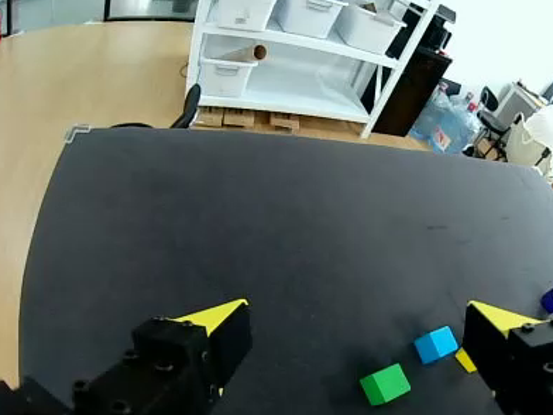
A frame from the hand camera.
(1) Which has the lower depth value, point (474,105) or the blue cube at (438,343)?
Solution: blue cube at (438,343)
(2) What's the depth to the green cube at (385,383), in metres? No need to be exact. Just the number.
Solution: 0.22
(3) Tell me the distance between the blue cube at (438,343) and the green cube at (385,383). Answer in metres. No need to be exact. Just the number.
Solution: 0.08
